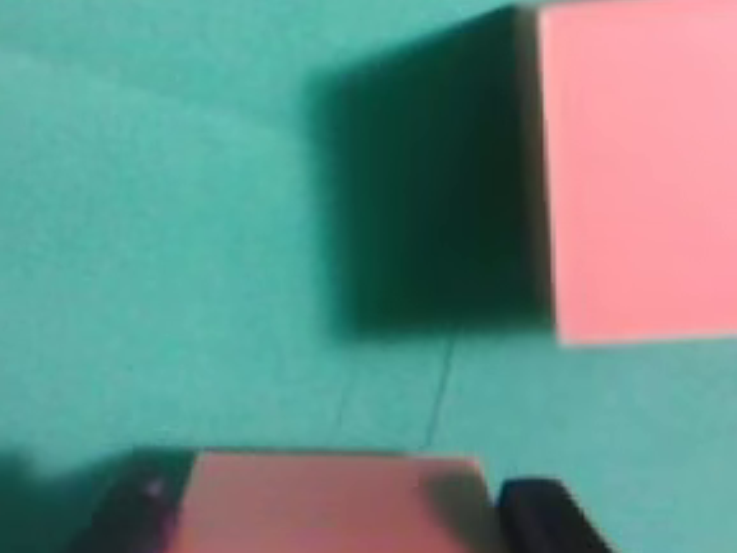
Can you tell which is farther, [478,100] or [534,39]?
[478,100]

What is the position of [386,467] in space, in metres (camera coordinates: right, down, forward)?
(0.002, 0.019, 0.129)

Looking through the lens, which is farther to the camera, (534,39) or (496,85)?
(496,85)

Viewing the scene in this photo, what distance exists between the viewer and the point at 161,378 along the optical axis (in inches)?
5.72

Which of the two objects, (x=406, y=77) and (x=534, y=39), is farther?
(x=406, y=77)

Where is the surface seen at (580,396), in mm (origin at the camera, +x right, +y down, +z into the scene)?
(24, 14, 145)

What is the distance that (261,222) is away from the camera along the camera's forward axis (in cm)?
14.1

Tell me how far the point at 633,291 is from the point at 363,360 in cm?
4.2

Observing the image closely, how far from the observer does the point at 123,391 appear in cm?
14.6

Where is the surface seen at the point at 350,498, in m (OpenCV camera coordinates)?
(-0.002, 0.021, 0.118)

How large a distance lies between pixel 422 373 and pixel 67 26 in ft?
0.184

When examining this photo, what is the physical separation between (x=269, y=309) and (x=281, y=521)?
36 mm

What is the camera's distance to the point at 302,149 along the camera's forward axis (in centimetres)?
13.9

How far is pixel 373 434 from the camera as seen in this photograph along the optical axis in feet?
0.480

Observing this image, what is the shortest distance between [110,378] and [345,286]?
0.029 metres

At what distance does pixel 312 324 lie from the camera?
5.64 inches

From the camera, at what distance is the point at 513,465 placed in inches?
5.77

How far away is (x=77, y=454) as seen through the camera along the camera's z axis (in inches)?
5.82

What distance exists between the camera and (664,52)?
0.105 meters

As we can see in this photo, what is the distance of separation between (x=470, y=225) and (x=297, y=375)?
0.027 meters

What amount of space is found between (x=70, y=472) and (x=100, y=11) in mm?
54
